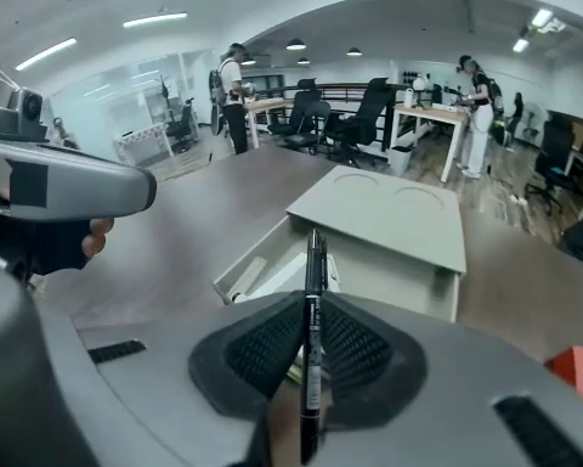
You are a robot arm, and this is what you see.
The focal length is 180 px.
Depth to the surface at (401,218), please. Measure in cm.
21.7

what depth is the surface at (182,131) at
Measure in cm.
373.1

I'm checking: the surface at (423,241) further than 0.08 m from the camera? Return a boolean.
True

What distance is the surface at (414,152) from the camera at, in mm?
2202

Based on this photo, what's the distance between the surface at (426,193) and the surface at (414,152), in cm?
277.8

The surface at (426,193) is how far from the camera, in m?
0.245

